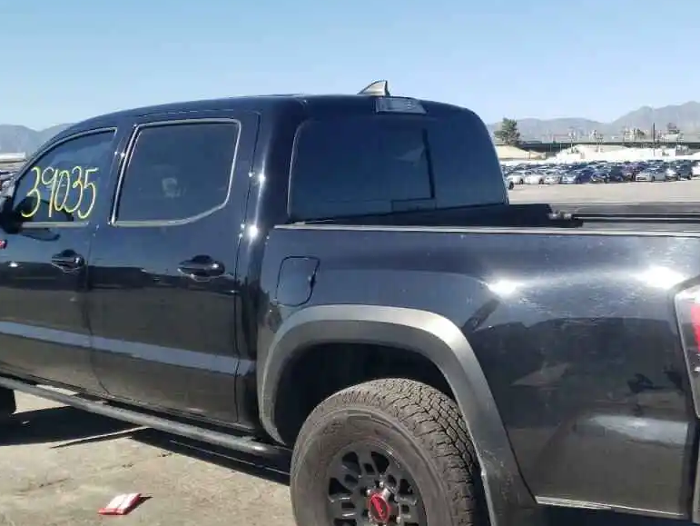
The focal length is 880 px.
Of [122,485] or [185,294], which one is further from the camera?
[122,485]

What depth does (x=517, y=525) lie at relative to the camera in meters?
2.79

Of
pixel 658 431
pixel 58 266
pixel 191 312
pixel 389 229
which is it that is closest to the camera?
pixel 658 431

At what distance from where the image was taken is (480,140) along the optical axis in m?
4.71

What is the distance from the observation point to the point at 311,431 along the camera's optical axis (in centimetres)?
331

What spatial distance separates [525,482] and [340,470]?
79 centimetres

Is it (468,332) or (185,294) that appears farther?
(185,294)

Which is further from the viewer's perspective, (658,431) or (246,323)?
(246,323)

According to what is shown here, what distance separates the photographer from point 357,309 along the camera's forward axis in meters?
3.13

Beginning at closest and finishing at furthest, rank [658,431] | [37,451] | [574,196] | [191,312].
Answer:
[658,431] → [191,312] → [37,451] → [574,196]

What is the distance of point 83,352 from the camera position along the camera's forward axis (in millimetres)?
4420

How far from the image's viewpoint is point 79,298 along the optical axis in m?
4.38

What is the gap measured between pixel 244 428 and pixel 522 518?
140 centimetres

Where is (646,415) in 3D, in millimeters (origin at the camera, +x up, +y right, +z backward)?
(-444, 865, -2504)

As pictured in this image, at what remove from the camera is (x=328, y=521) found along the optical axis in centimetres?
333

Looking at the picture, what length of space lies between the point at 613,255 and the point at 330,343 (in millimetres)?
1174

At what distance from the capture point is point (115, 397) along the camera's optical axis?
14.4 feet

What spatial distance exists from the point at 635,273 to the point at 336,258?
116cm

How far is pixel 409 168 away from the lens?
424 centimetres

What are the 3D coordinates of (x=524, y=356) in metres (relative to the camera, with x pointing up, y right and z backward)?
(-0.29, 0.54, -2.71)

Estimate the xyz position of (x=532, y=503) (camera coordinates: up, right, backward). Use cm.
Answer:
(-77, 59, -279)

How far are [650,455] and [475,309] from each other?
27.8 inches

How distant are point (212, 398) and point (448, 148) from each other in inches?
68.1
